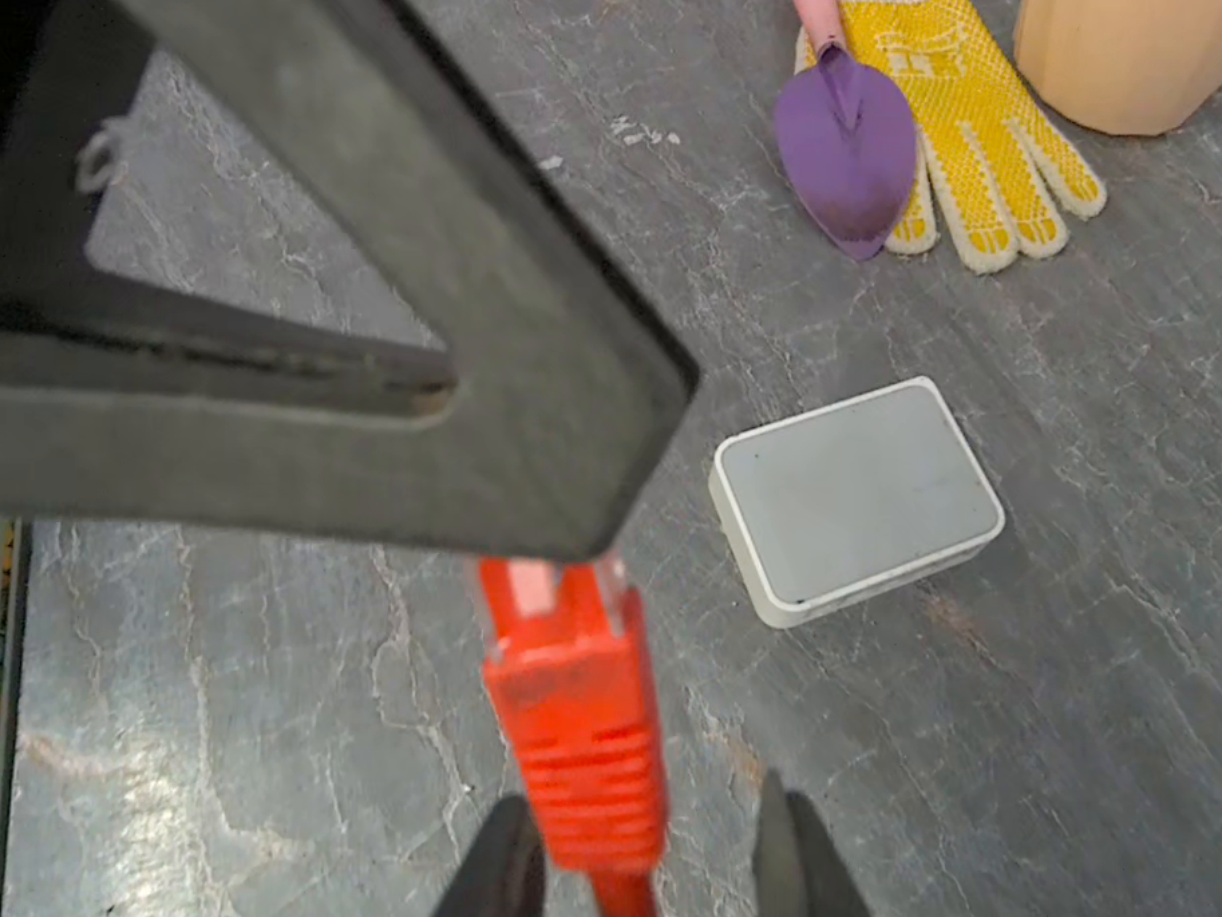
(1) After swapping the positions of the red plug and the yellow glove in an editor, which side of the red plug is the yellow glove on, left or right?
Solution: left
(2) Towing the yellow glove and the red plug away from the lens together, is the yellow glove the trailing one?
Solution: no
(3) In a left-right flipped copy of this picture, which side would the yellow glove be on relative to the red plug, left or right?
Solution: left
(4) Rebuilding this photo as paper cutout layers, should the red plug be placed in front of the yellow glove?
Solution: yes
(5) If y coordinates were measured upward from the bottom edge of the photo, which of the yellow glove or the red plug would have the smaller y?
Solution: the red plug
